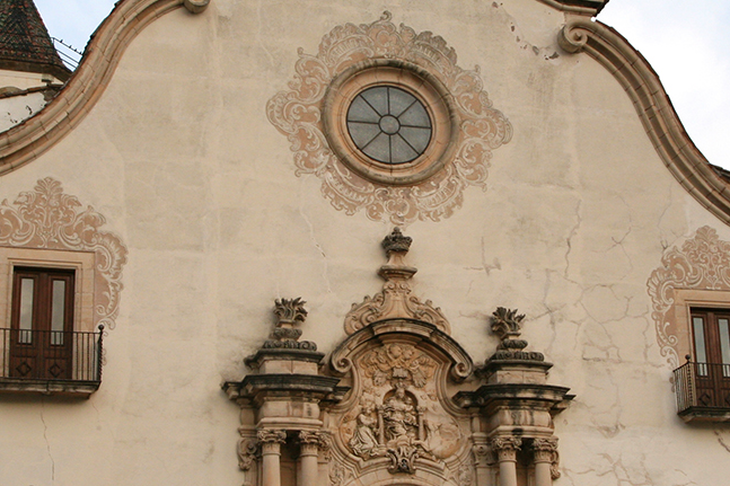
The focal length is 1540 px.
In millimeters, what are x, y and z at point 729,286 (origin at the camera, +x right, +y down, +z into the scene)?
(5348, 645, 22508)

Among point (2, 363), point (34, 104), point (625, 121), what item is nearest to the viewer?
point (2, 363)

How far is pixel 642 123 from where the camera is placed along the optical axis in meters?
23.0

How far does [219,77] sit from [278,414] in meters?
4.95

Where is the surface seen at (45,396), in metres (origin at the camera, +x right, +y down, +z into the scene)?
(-3.97, 1.91, 19.26)

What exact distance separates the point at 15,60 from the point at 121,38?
18326mm

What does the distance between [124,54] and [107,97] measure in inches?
27.4

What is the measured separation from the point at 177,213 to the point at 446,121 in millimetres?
4224

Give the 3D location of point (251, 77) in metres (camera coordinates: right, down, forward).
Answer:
(-1.59, -2.31, 21.62)

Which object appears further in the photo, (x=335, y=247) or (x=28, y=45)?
(x=28, y=45)

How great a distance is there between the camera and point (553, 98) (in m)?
22.8

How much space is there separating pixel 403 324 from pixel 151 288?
11.0 ft

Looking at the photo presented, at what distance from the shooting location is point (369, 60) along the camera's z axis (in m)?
22.1

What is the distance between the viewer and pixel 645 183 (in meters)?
22.7

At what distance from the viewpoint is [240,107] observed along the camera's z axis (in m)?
21.4

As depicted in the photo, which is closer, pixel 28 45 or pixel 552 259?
pixel 552 259

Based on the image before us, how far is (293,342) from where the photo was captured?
66.0 ft

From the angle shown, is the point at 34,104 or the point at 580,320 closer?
the point at 580,320

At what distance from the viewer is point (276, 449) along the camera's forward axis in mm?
19505

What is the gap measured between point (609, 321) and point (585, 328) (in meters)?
0.40

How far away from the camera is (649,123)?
22970 mm

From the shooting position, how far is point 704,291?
22.3m

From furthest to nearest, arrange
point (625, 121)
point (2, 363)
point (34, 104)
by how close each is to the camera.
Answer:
point (34, 104) → point (625, 121) → point (2, 363)
